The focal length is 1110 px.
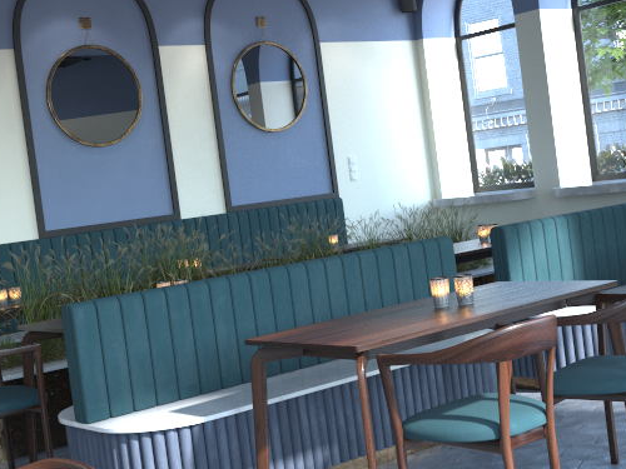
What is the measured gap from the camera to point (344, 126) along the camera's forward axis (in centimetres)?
1099

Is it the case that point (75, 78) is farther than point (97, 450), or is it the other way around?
point (75, 78)

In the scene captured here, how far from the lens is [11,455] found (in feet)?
19.7

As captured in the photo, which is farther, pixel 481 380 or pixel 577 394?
pixel 481 380

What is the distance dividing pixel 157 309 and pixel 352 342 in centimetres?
127

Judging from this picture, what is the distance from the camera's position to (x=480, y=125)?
1171 centimetres

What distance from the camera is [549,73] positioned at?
10.3 metres

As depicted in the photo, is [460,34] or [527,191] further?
[460,34]

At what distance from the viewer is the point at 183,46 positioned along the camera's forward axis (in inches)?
391

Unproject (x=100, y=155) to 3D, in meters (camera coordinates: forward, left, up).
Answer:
(9.41, 1.77, 0.66)

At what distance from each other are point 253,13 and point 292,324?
18.7 ft

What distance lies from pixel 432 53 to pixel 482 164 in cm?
130

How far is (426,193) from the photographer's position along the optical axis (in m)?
11.6

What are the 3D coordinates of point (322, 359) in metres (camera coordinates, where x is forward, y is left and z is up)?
(5.39, -0.05, -0.60)

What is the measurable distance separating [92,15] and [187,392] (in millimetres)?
5302

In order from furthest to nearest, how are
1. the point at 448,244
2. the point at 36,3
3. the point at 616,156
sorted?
1. the point at 616,156
2. the point at 36,3
3. the point at 448,244

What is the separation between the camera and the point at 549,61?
10.3 meters

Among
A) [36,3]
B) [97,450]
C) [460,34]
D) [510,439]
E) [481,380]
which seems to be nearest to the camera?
[510,439]

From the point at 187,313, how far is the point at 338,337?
1.10m

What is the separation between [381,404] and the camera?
16.7ft

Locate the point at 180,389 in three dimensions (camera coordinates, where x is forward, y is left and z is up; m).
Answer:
(4.92, 0.57, -0.68)

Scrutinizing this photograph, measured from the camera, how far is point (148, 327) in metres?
4.84

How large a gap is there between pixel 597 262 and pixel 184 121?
4483mm
